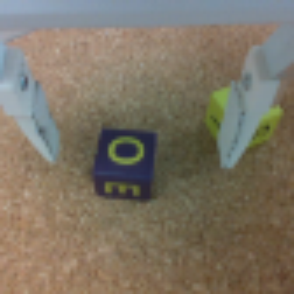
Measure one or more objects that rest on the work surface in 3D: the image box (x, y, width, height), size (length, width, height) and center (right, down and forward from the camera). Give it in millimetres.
- purple letter cube: [94, 130, 64, 70]; [36, 32, 33]; [-13, 13, 233] mm

